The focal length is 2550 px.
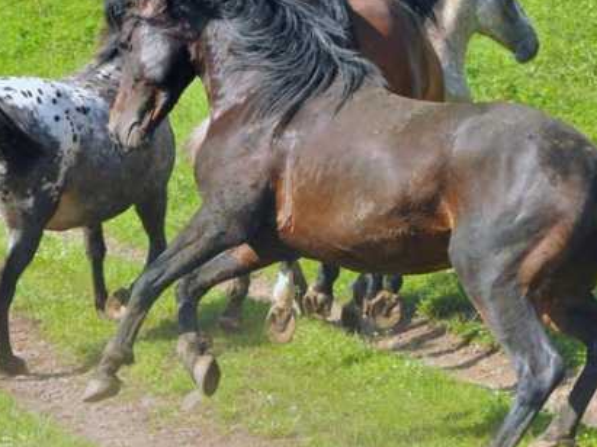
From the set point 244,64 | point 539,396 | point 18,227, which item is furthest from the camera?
point 18,227

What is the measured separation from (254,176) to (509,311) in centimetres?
222

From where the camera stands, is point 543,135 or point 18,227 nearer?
point 543,135

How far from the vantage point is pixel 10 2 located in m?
48.2

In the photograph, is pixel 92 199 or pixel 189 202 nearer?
pixel 92 199

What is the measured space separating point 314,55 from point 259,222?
1046 millimetres

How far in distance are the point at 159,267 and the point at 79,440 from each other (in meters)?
1.05

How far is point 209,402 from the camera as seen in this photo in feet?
49.5

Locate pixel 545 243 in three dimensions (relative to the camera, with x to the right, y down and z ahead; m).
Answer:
(1.12, 0.09, 11.58)

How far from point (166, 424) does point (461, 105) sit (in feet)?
10.5

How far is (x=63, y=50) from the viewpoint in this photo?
137 feet

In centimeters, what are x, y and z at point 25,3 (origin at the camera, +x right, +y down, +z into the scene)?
(-510, -411, 4763)

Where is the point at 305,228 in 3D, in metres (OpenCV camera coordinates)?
(0.04, 0.03, 13.23)

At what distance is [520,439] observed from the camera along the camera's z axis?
1192 cm

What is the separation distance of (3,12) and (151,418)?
3268 centimetres

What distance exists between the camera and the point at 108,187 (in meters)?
18.3

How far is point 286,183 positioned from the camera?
13.4 metres

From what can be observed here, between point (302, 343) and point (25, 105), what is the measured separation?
2489 mm

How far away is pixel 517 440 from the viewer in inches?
462

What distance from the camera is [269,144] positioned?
13539mm

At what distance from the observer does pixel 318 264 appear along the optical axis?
835 inches

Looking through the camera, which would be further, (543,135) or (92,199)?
(92,199)

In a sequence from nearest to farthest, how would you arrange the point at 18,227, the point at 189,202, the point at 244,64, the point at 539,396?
1. the point at 539,396
2. the point at 244,64
3. the point at 18,227
4. the point at 189,202
